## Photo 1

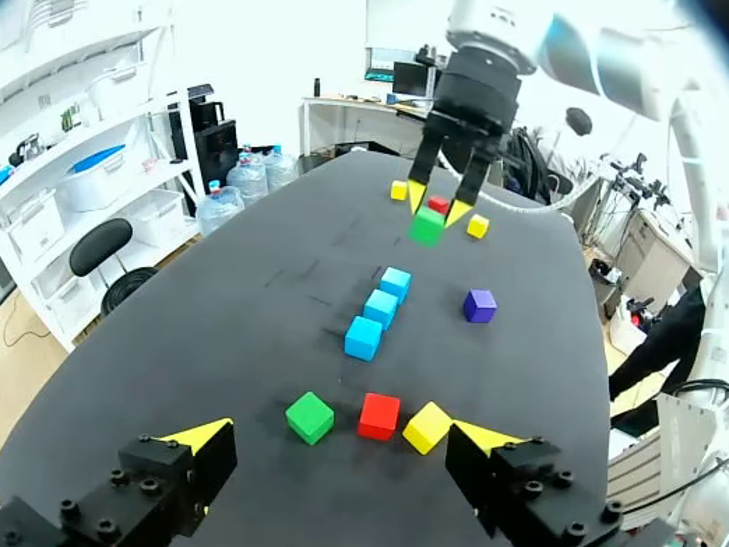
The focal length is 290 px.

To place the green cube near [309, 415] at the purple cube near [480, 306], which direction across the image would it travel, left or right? right
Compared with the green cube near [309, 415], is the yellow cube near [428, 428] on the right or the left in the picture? right
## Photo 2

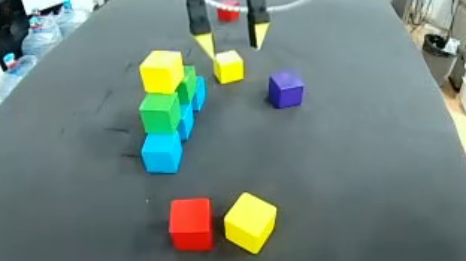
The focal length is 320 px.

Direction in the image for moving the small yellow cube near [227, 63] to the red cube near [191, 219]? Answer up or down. down
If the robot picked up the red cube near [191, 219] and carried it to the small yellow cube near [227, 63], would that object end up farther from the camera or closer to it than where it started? farther
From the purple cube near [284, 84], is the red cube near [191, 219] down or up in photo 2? down
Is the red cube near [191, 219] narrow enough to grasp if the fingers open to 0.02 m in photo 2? No
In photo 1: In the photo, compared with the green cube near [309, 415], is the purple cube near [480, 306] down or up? up
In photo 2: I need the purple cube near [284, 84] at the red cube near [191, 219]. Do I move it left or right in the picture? left
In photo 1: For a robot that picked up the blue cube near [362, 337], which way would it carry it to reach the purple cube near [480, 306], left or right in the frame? right
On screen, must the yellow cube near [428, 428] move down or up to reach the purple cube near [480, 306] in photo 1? up
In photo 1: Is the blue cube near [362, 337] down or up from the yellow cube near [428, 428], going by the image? up
